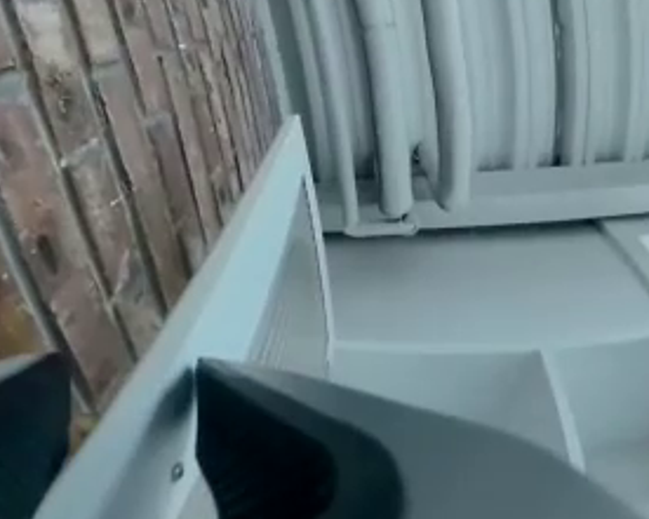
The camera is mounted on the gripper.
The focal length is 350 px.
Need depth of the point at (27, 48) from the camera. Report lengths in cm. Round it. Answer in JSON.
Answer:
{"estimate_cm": 14}
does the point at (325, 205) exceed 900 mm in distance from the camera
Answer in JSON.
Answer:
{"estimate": true}
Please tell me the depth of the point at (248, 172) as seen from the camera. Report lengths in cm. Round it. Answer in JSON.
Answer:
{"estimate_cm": 59}
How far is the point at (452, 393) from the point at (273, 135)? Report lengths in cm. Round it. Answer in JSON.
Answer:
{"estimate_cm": 61}
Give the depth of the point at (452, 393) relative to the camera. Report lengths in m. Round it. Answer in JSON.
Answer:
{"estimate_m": 0.51}
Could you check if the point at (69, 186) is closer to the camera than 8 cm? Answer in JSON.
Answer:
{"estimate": false}
